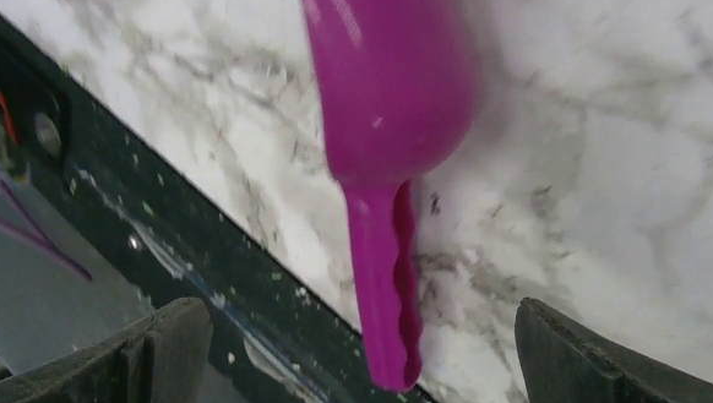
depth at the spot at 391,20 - 16 centimetres
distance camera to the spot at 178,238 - 36 centimetres
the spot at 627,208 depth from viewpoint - 18 centimetres
